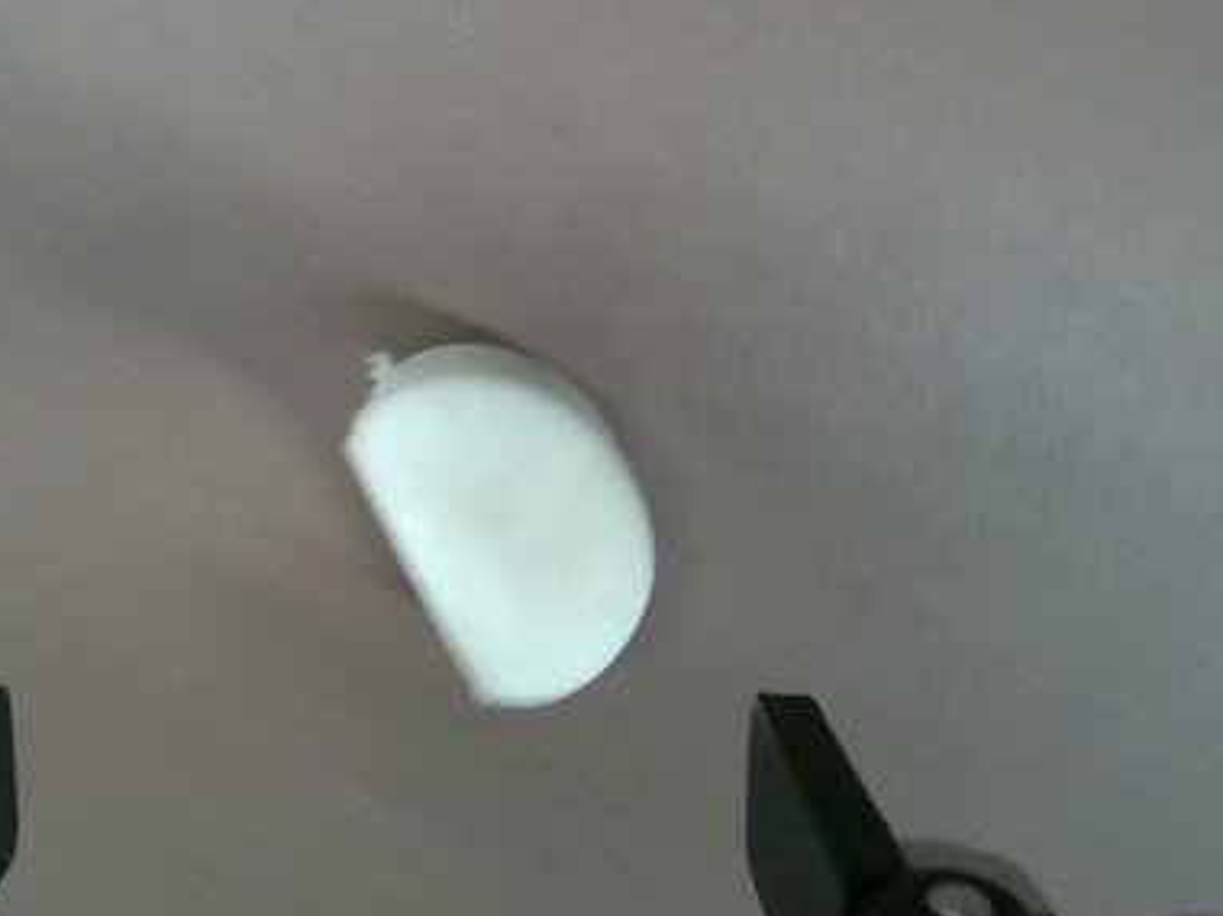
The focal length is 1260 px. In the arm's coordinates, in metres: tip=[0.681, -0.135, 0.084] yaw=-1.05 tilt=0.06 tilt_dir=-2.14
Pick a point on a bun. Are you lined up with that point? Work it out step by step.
Bun: pixel (505, 524)
Spot straight below the gripper: (394, 542)
Gap right in the image ≈ 0.020 m
Gap up in the image ≈ 0.013 m
Image right, in the arm's axes = (cos(yaw), sin(yaw)) = (cos(-1.05), sin(-1.05)) = (0.498, -0.867)
Image up, in the arm's axes = (-sin(yaw), cos(yaw)) = (0.867, 0.498)
Move = gap right * image right + gap up * image up = 0.020 * (0.498, -0.867) + 0.013 * (0.867, 0.498) = (0.021, -0.011) m
New position = tip + move = (0.681, -0.135) + (0.021, -0.011) = (0.702, -0.146) m
Distance to move = sqrt(0.021^2 + (-0.011)^2) = 0.024 m
Lined up (within 0.02 m)? 0.024 >= 0.02, so no
